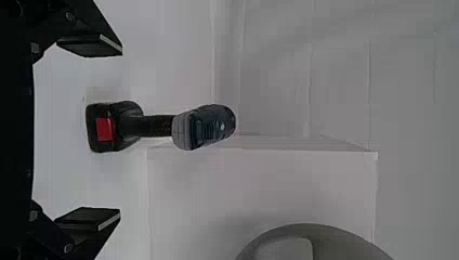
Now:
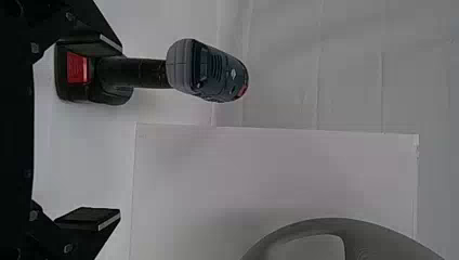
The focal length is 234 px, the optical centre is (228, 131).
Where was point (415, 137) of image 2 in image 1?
[375, 154]
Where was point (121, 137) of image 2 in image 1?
[137, 163]
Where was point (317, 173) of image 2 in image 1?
[297, 185]
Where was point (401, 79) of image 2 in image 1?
[388, 73]
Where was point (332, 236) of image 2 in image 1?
[304, 239]
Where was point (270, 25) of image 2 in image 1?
[262, 24]
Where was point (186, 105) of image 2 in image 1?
hidden
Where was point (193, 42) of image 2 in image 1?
[190, 119]
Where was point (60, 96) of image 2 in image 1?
[92, 149]
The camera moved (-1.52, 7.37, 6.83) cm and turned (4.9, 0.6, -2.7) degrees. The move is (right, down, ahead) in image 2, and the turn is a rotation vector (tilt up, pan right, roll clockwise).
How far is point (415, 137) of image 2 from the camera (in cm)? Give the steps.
Same point in image 1: (375, 154)
Lens distortion: small
Corrected for the turn = (375, 154) rotated by (-4.9, -0.6, 2.7) degrees = (372, 181)
Disparity in y = 181 - 137 = 44 px
Pixels from centre = 181 - 131 = 50 px
Depth = (focal length * move down - pixels from centre * move ahead) / disparity = (234 * 7.37 - 50 * 6.83) / 44 = (1724.58 - 341.5) / 44 = 1383.08 / 44 = 31.4 cm
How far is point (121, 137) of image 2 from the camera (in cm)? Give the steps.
Same point in image 1: (137, 163)
Lens distortion: small
Corrected for the turn = (137, 163) rotated by (-4.9, -0.6, 2.7) degrees = (131, 179)
Disparity in y = 179 - 137 = 42 px
Pixels from centre = 179 - 131 = 48 px
Depth = (focal length * move down - pixels from centre * move ahead) / disparity = (234 * 7.37 - 48 * 6.83) / 42 = (1724.58 - 327.84) / 42 = 1396.74 / 42 = 33.3 cm
